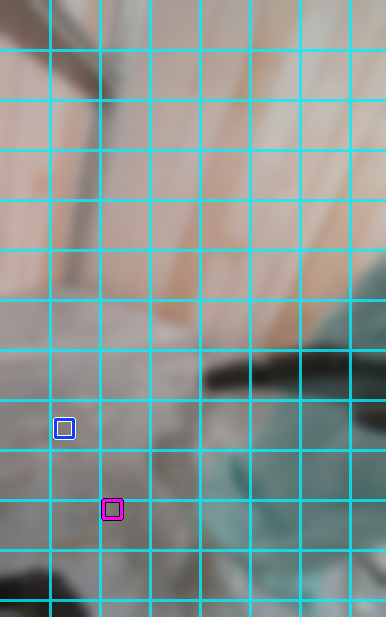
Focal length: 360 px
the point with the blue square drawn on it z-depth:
31 cm
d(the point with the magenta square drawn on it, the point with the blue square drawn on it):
10 cm
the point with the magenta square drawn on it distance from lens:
24 cm
